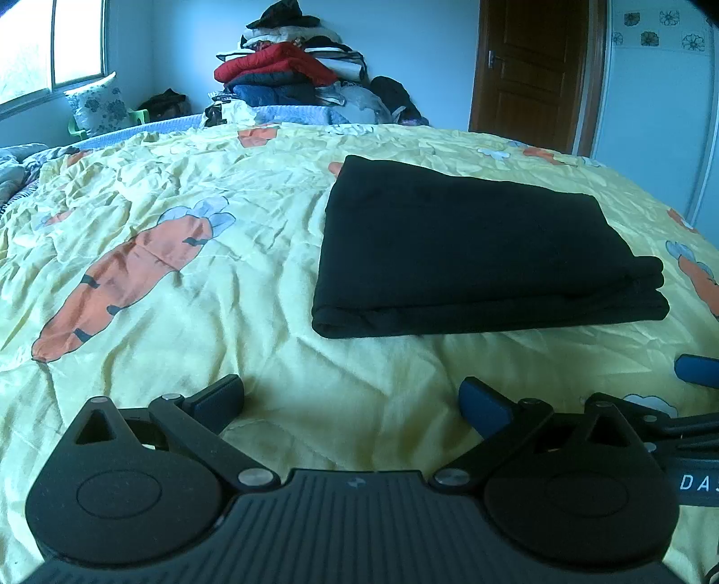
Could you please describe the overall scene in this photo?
The photo shows a bedroom with light blue walls, where a folded dark cloth lies on a quilted cover with a carrot pattern. Behind it are a tall pile of clothes or fabrics, a window with a patterned cushion nearby, and a brown door. Dark gripper jaws are visible in the foreground.

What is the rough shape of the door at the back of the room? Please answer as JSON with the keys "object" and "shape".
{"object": "door", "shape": "rectangular"}

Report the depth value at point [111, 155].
52.1 cm

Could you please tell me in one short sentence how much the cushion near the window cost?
I'm sorry, but the cushion's price can't be told from a photo.

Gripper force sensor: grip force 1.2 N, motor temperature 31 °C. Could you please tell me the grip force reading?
It is 1.2 N.

